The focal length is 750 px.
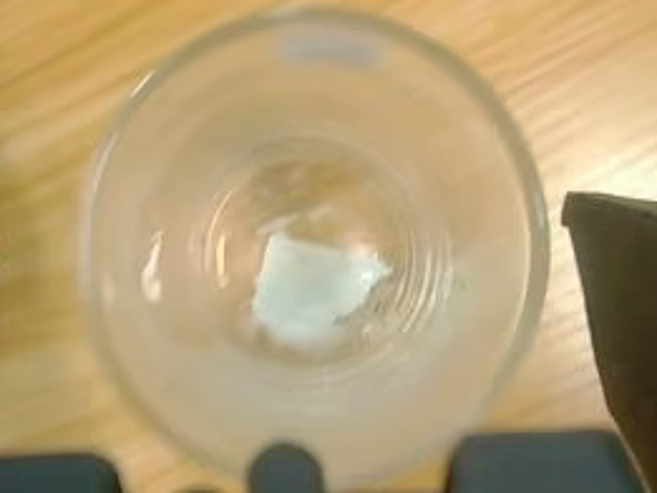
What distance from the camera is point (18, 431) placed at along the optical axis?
191mm

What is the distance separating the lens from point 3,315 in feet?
0.63

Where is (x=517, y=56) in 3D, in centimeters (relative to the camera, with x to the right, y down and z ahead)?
(4.8, -4.8, 19.8)

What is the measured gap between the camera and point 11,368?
0.626ft

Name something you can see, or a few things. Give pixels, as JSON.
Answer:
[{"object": "cup", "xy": [315, 247]}]

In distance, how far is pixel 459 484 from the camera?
2.11 inches

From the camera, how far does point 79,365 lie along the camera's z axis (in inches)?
7.55

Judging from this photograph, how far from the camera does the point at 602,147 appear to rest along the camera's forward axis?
0.651 feet

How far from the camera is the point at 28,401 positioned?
7.51 inches

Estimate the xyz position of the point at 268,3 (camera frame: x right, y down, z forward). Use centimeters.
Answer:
(-1.6, -6.3, 19.6)

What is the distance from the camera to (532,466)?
55 mm

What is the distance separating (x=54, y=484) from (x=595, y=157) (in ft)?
0.57
